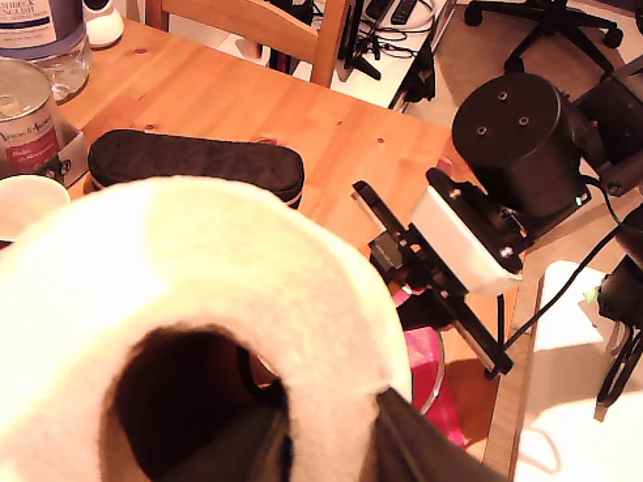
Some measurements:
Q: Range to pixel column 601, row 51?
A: 269.8 centimeters
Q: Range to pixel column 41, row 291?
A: 10.0 centimeters
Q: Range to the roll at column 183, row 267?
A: 10.3 centimeters
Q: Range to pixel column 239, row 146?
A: 68.1 centimeters
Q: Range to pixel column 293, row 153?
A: 68.7 centimeters
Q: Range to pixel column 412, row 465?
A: 8.8 centimeters
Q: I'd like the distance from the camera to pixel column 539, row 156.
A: 33.3 centimeters
